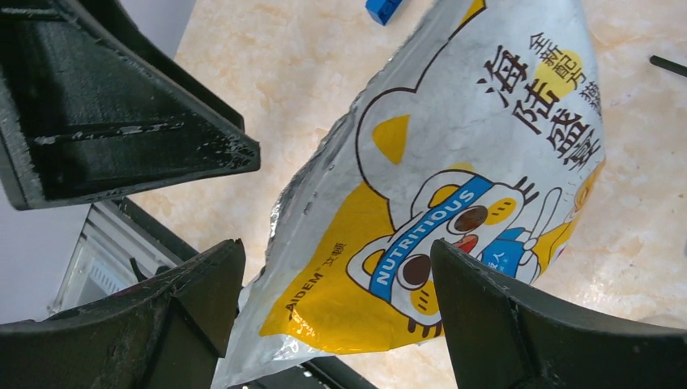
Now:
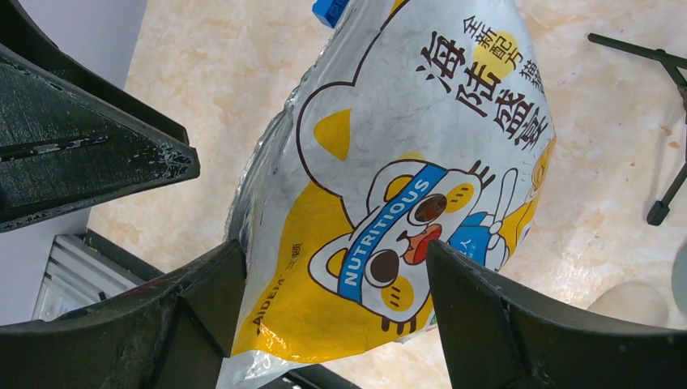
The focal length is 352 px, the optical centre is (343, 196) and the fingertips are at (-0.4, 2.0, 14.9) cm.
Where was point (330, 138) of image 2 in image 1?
[386, 141]
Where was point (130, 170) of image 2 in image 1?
[198, 157]
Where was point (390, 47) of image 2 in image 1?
[455, 57]
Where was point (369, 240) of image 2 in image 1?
[407, 243]
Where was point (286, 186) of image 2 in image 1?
[338, 185]
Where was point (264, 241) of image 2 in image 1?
[308, 234]
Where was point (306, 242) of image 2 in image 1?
[349, 240]
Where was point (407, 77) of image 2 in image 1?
[467, 88]
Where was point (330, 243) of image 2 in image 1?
[370, 243]
